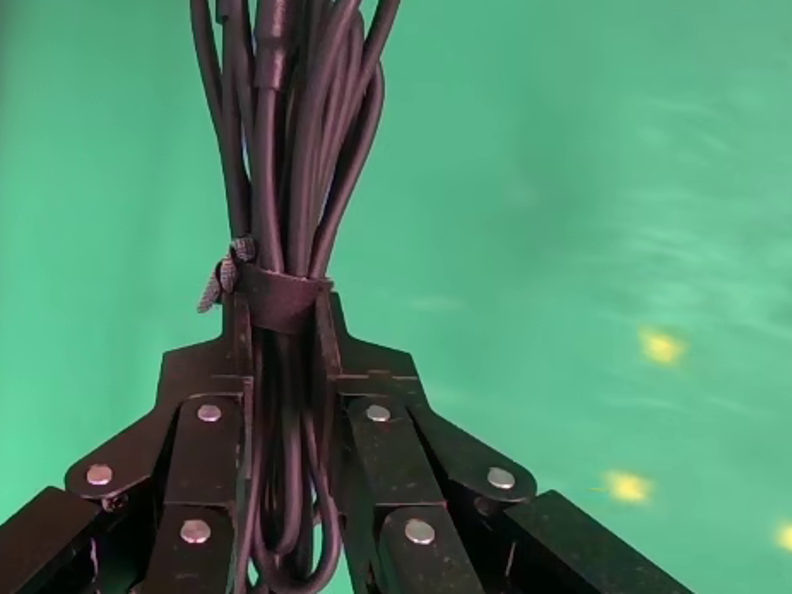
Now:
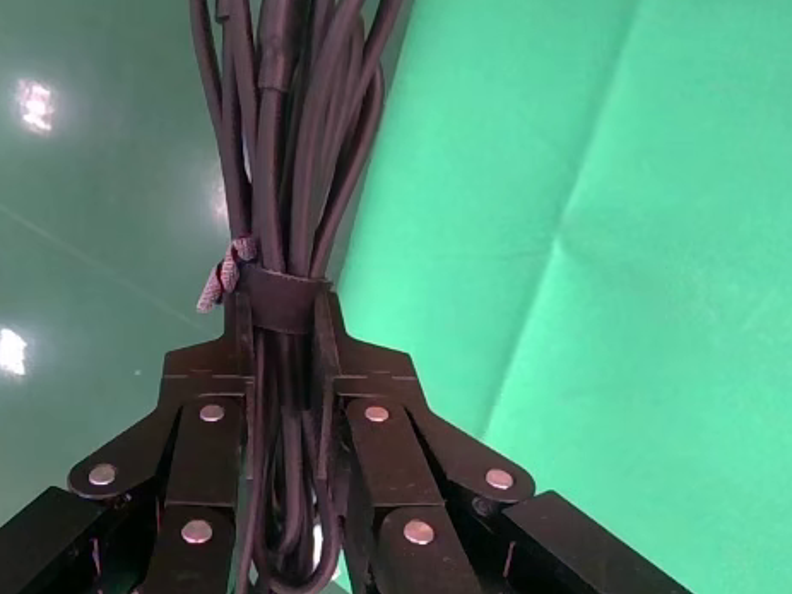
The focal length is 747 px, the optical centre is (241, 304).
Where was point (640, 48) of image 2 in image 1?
hidden
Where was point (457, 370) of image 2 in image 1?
hidden
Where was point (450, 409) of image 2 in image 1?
hidden
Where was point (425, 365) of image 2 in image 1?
hidden
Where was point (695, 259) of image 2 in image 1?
hidden
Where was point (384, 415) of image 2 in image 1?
on the gripper
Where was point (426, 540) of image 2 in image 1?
on the gripper
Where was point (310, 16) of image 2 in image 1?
on the gripper
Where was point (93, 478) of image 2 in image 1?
on the gripper
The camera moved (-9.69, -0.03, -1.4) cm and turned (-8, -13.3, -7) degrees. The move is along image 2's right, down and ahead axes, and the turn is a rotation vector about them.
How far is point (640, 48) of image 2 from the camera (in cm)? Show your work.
Same point in image 1: hidden, so can't triangulate
Depth ≈ 34.4 cm
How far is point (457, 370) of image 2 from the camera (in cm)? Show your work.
Same point in image 1: hidden, so can't triangulate
Depth ≈ 43.8 cm
